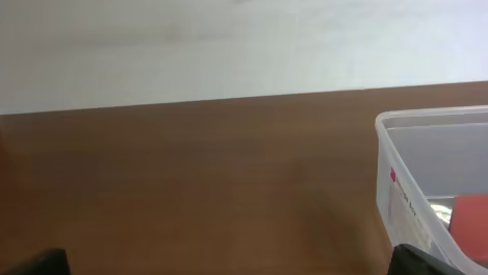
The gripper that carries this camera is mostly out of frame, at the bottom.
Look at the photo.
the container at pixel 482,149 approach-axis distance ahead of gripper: 21 centimetres
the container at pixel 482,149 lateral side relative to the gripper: Right
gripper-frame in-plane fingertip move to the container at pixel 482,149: Right 23 centimetres and down 7 centimetres
